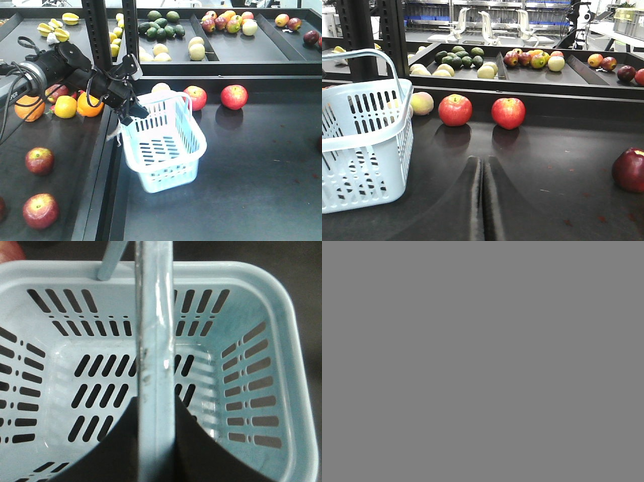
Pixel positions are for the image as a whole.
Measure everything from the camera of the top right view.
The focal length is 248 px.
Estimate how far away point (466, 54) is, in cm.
143.0
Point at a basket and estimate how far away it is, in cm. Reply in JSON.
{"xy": [364, 145], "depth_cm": 34.9}
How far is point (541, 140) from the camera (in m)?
0.682
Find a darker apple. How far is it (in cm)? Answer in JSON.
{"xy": [629, 170], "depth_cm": 47.7}
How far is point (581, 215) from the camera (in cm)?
44.5
